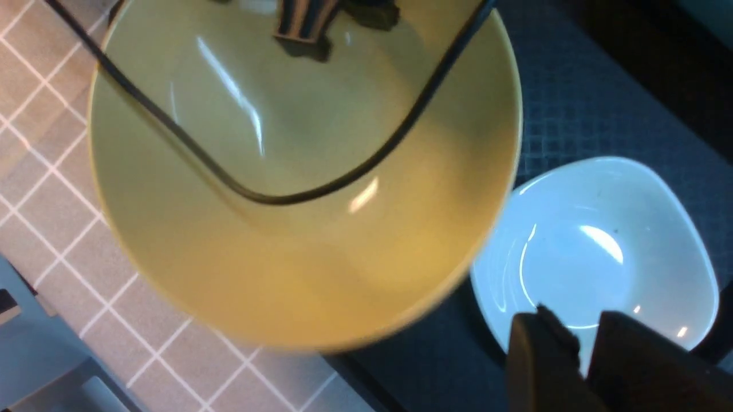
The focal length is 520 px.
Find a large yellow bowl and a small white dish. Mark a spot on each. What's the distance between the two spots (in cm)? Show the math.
Large yellow bowl: pixel (303, 229), depth ~ 32.9 cm
Small white dish: pixel (595, 245), depth ~ 31.5 cm
Difference in the image plane ~ 17.9 cm
Depth difference = 32.9 - 31.5 = 1.4 cm
Distance = sqrt(difference in the image plane**2 + depth difference**2) = sqrt(17.9**2 + 1.4**2) = 18.0 cm
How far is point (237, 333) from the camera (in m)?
0.250
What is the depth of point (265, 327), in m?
0.255
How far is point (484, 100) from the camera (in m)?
0.270
